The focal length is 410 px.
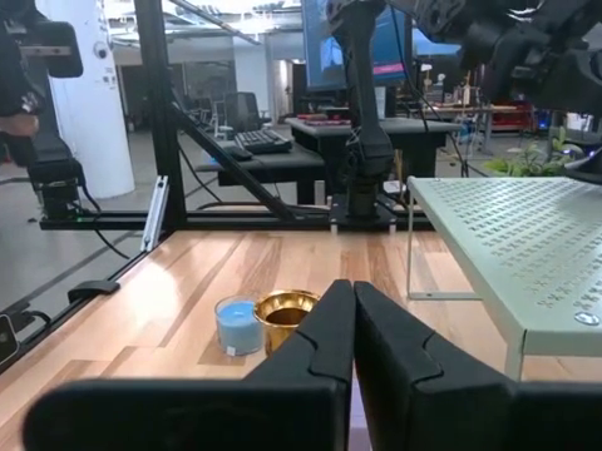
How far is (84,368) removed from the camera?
0.393m

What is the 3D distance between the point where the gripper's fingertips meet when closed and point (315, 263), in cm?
50.8

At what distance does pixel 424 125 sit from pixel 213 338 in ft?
3.158

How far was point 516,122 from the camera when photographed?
12.245ft

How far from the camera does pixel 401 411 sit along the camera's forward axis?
6.3 cm

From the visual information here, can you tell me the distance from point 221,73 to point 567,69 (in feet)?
12.355

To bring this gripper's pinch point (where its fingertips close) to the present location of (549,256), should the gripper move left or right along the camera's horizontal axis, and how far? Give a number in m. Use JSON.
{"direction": "right", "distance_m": 0.132}

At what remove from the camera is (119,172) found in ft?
11.432

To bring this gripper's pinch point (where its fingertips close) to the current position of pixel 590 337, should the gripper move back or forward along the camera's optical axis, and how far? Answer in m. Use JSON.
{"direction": "forward", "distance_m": 0.051}

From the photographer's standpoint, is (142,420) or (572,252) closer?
(142,420)

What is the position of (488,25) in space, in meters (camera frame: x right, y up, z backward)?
(0.203, 0.216, -0.431)

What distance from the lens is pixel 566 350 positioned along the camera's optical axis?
0.529ft

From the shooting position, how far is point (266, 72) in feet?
12.452

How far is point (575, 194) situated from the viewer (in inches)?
14.52

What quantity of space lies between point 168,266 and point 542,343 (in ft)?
1.811

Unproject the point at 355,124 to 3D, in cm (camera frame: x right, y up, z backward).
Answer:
(9.3, 17.2, -69.2)

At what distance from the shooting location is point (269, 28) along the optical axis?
3.699 metres

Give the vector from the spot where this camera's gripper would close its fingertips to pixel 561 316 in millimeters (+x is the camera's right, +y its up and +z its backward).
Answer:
(98, -20, -61)

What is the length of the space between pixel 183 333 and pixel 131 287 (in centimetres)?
15.6

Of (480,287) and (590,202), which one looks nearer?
(480,287)

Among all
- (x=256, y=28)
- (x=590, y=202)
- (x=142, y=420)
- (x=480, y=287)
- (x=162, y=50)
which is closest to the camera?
(x=142, y=420)

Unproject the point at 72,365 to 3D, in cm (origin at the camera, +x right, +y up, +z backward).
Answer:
(-22.3, -13.6, -40.0)

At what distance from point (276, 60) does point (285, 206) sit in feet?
10.952

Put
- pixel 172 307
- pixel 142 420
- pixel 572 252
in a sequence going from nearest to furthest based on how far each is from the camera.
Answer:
1. pixel 142 420
2. pixel 572 252
3. pixel 172 307

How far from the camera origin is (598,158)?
375mm

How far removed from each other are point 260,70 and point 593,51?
373.0 cm

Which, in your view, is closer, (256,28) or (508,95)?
(508,95)
